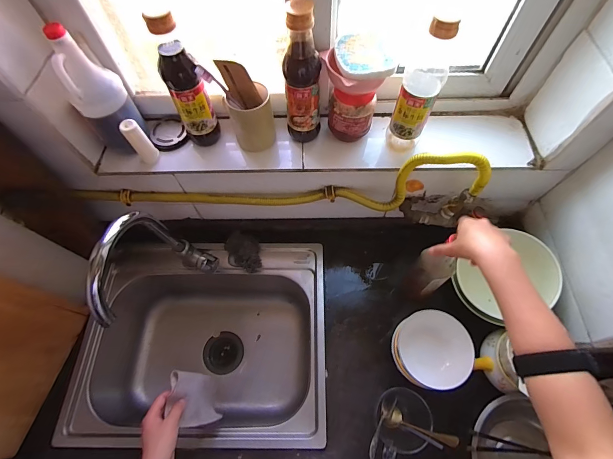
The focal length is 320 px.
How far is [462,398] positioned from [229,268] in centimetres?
60.2

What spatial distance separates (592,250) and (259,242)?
0.69 meters

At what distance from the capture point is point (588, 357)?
32.4 cm

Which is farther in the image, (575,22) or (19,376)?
(19,376)

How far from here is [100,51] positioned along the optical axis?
0.54 metres

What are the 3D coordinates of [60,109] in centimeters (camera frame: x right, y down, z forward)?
(-40.4, -19.7, 53.2)

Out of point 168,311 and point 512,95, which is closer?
point 512,95

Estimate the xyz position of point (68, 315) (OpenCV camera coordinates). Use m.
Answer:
(-0.505, 0.183, 0.684)

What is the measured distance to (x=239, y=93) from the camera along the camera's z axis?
0.57 metres

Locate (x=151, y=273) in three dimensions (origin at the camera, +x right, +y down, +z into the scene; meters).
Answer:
(-0.395, 0.113, 0.821)

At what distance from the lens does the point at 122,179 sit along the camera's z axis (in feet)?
2.21

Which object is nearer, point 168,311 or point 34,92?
point 34,92

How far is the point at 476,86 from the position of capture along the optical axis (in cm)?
63.8

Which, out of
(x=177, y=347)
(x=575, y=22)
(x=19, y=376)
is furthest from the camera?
(x=177, y=347)

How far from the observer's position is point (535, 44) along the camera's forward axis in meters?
0.57

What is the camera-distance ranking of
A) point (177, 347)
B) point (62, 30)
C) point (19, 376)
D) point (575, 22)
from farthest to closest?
1. point (177, 347)
2. point (19, 376)
3. point (575, 22)
4. point (62, 30)

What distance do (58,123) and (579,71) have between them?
873mm

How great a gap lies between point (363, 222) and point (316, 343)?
314 mm

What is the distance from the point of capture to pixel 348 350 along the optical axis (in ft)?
2.33

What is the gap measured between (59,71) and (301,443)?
762mm

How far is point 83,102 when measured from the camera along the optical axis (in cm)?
52.0

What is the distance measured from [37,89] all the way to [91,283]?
1.004 ft

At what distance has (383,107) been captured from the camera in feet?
2.22
